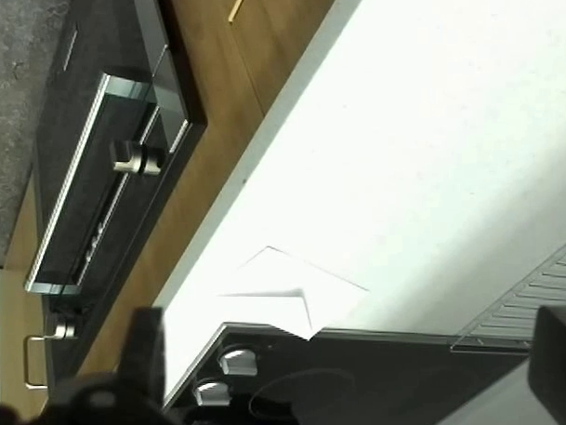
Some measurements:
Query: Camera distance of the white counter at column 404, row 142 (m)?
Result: Its depth is about 0.561 meters.
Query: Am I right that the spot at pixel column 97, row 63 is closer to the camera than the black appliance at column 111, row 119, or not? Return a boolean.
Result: False
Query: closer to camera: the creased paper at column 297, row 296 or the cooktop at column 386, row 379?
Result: The creased paper is nearer the lens.
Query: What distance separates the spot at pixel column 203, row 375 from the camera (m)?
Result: 0.786 meters.
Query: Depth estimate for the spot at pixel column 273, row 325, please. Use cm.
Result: 73.5 centimeters or so.
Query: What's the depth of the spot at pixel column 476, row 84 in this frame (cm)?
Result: 53.2 centimeters or so.
